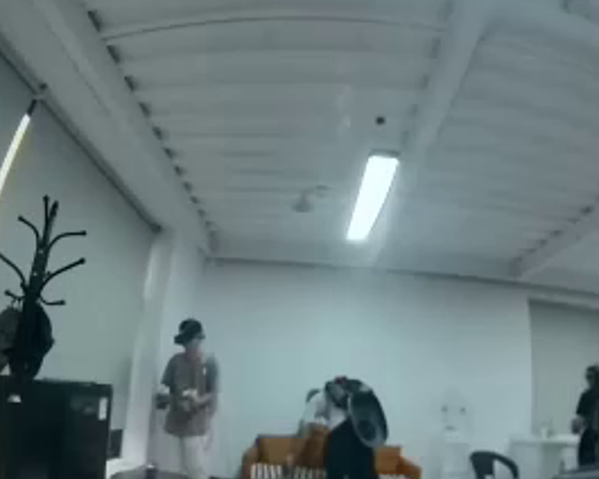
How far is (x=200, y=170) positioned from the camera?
2.789 metres

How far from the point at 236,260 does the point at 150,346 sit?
5.260 feet

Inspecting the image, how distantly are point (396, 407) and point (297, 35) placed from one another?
10.767ft

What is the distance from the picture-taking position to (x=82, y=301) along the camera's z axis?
6.116 ft

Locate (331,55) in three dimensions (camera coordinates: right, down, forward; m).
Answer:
(0.181, -0.995, 1.840)

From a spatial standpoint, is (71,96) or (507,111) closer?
(71,96)

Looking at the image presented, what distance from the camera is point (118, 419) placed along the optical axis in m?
2.139

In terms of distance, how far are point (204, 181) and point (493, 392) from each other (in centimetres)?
365.1

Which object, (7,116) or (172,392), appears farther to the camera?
(172,392)

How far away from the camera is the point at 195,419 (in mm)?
2049

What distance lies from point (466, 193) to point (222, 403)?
3.051 m

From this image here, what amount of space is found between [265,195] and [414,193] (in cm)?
126.8

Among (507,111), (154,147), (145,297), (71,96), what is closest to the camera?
(71,96)

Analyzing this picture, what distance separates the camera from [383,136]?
7.772 feet

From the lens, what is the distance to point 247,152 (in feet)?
8.529

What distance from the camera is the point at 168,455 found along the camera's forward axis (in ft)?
7.121

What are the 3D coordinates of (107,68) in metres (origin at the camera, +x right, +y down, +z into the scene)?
(-1.026, -1.018, 1.743)

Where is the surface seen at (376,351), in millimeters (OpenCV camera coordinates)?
(840, 1153, 3465)

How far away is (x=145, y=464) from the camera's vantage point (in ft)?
6.868

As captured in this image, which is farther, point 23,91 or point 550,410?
point 550,410

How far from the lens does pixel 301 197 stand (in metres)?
2.571

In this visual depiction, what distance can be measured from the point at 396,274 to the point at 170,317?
2.491 meters

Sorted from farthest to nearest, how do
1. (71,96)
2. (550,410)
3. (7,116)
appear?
(550,410), (71,96), (7,116)
